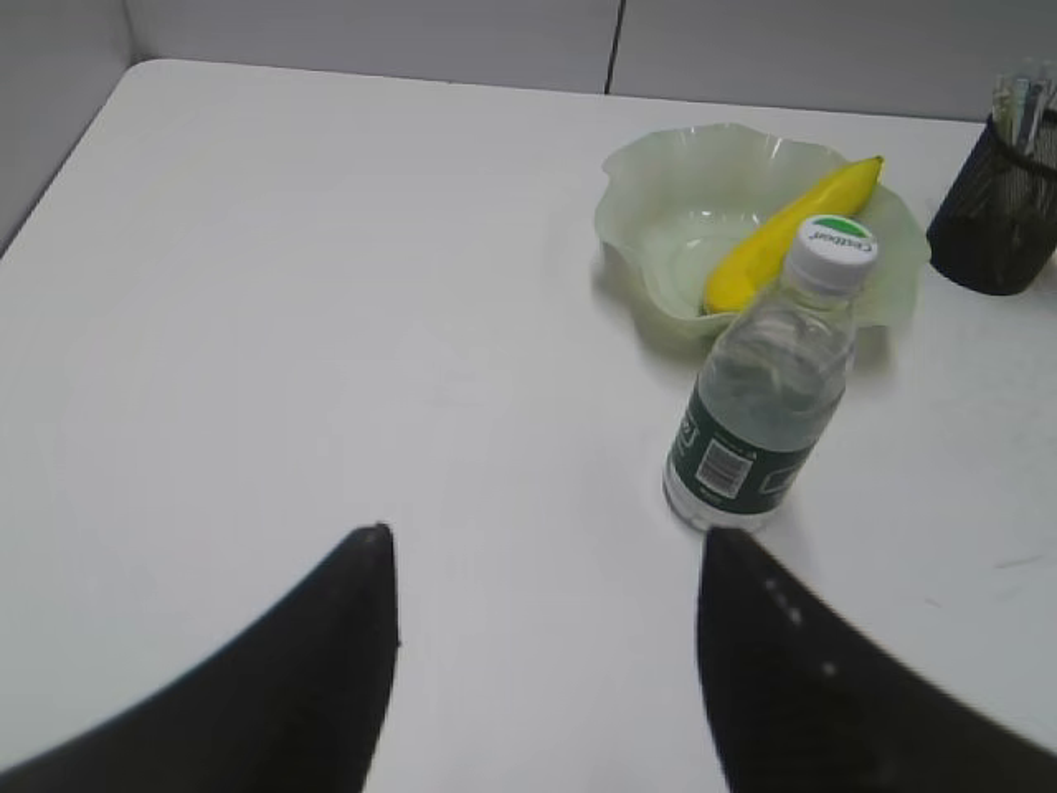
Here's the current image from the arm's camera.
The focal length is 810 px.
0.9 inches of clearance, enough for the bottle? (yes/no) No
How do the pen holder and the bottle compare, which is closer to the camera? The closer one is the bottle.
